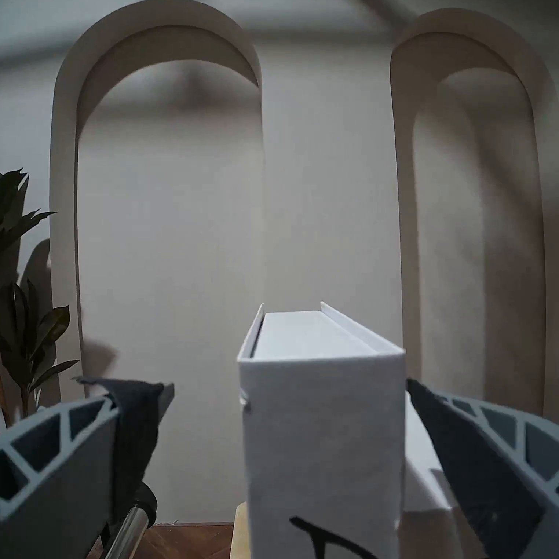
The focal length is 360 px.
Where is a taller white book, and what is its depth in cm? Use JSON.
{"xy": [320, 379], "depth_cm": 8.2}
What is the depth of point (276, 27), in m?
1.261
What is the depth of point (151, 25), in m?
1.369
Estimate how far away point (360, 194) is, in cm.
130.1
